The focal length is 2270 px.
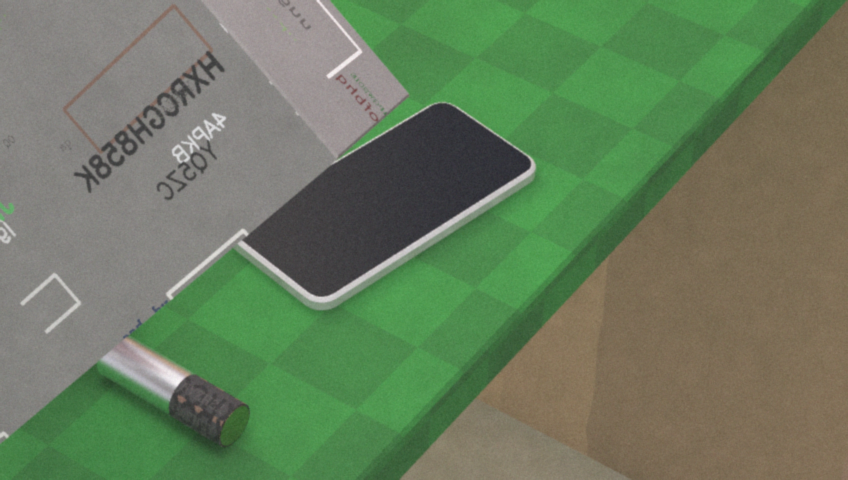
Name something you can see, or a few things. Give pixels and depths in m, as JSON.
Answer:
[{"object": "battery", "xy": [176, 391], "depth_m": 0.974}]

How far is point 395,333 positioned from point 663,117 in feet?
0.675

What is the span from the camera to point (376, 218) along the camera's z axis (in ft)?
3.523

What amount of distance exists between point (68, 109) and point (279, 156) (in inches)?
2.74

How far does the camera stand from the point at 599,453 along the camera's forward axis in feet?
6.200

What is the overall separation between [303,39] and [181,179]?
0.056 meters

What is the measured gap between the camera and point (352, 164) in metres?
1.101

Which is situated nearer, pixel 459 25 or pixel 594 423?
pixel 459 25

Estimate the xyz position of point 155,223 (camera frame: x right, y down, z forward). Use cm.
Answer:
(-8.2, -0.5, 69.1)

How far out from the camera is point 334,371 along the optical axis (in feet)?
3.319

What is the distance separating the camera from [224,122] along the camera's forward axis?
67.0 centimetres

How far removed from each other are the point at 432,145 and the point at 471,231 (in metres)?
0.056

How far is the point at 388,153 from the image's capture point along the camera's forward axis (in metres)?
1.108

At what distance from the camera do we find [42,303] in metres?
0.718

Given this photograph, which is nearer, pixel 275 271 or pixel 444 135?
pixel 275 271

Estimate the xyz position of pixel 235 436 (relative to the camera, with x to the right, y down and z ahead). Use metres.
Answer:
(-0.081, 0.084, 0.977)

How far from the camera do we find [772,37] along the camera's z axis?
119.7cm
